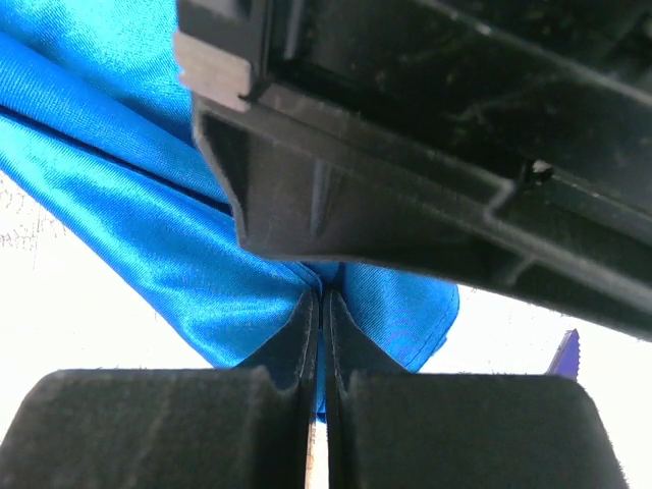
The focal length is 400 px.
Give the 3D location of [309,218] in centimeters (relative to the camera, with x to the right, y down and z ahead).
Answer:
(-0.4, -0.7, 9.9)

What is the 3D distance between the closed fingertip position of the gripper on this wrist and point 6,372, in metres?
0.126

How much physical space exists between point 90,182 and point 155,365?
0.244 feet

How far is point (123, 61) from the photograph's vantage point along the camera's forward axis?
13.1 cm

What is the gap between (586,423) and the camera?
0.031 metres

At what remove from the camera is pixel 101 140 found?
0.130 metres

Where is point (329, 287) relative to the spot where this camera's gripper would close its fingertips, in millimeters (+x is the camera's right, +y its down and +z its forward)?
(3, -5, -1)

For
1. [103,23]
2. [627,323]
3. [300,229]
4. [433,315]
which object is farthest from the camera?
[433,315]

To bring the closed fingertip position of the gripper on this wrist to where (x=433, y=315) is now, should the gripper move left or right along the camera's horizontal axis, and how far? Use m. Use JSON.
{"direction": "right", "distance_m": 0.044}

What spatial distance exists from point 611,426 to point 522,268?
0.184 metres

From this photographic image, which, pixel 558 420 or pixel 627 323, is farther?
pixel 627 323

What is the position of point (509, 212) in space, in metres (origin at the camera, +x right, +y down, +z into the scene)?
(0.025, -0.005, 0.054)

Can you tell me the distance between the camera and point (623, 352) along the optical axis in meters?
0.185

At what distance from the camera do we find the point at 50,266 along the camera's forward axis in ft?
0.474

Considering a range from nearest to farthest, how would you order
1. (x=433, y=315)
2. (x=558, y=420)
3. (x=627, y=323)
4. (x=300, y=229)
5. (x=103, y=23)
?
(x=558, y=420), (x=627, y=323), (x=300, y=229), (x=103, y=23), (x=433, y=315)

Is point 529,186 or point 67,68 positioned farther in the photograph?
point 67,68

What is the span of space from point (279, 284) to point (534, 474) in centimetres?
12.2

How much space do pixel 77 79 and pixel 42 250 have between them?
6.1 centimetres

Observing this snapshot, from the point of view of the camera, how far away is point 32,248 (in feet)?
0.466

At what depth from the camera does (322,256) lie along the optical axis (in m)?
0.110

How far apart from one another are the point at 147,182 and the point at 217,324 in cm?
5.5

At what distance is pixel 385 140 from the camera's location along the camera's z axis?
5.3 cm

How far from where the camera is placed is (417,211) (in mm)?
84

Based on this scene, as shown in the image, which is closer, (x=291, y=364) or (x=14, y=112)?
(x=291, y=364)

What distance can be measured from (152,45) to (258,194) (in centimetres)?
7.4

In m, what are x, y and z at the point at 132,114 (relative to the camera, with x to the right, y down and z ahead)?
(-0.064, -0.044, 0.131)

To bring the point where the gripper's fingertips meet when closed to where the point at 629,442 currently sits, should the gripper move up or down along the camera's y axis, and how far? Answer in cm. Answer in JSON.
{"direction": "down", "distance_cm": 7.9}
